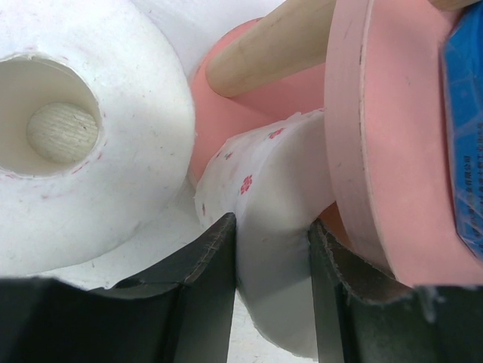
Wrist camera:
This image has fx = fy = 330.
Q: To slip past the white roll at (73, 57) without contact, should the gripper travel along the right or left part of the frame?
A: right
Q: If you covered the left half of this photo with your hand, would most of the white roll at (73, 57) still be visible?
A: no
